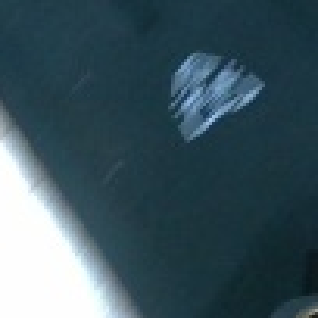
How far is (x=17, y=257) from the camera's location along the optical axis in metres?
0.147

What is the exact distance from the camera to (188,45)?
0.488 ft

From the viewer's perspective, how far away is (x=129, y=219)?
145 millimetres

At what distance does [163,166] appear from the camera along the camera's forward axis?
0.128 m

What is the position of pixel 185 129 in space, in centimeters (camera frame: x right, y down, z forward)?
(0.5, -0.6, 13.2)

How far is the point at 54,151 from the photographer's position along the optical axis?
15.1 centimetres

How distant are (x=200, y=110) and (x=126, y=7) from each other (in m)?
0.036

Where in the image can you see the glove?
(210,113)

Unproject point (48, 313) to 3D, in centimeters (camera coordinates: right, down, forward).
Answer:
(-2.1, 3.0, 14.0)

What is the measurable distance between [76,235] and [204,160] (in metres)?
0.035

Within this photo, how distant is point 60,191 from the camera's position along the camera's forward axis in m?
0.152

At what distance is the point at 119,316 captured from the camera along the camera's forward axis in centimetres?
13.9

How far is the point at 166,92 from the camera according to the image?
0.456 ft

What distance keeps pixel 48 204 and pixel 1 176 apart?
0.012 meters
